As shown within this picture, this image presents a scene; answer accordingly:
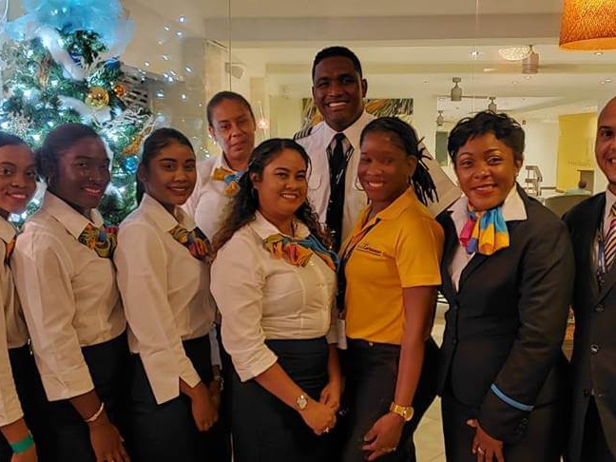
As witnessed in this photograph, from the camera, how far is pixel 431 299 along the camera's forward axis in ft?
5.83

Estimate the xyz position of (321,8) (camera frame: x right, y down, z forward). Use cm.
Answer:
(12, -189, 512)

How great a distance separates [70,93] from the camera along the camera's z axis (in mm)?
2600

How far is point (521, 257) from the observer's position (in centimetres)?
160

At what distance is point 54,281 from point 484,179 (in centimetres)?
123

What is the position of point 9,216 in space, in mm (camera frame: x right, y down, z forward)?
(-904, -45, 1863)

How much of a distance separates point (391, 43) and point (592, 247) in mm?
4094

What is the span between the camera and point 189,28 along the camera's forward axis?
485cm

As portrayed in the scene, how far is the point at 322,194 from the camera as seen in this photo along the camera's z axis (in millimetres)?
2458

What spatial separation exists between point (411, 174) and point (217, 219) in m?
0.85

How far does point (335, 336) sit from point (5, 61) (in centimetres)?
192

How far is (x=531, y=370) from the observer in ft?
5.16

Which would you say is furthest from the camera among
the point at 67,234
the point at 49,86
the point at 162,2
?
the point at 162,2

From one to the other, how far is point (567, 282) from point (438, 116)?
4.20 m

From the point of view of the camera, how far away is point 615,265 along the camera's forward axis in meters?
1.54

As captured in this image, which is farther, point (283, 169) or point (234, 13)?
point (234, 13)

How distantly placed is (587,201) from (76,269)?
1504 mm

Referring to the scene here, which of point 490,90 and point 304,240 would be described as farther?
point 490,90

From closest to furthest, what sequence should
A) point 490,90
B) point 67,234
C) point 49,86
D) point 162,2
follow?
point 67,234 → point 49,86 → point 162,2 → point 490,90

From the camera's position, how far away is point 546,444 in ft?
5.47

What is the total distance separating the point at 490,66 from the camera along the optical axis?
586 cm

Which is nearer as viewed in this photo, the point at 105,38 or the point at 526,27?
the point at 105,38

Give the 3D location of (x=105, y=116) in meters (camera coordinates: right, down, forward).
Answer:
(-0.88, -0.50, 2.68)
